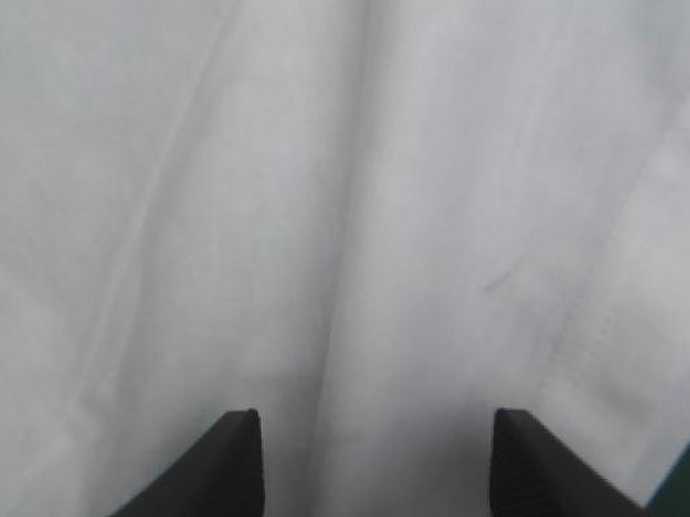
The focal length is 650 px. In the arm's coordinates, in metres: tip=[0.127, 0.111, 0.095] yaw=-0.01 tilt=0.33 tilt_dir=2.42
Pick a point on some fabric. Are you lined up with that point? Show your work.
Fabric: pixel (375, 223)
Spot straight below the gripper: (382, 439)
Gap right in the picture ~ -0.003 m
Gap up in the picture ~ 0.043 m
Picture right, in the arm's axes = (cos(yaw), sin(yaw)) = (cos(-0.01), sin(-0.01)) = (1.000, -0.010)
Picture up, in the arm's axes = (-sin(yaw), cos(yaw)) = (0.010, 1.000)
Move = gap right * picture right + gap up * picture up = -0.003 * (1.000, -0.010) + 0.043 * (0.010, 1.000) = (-0.003, 0.043) m
Goal = tip + move = (0.127, 0.111) + (-0.003, 0.043) = (0.124, 0.154) m
Distance to move = sqrt((-0.003)**2 + 0.043**2) = 0.043 m
Lined up (within 0.02 m)? 0.043 >= 0.02, so no
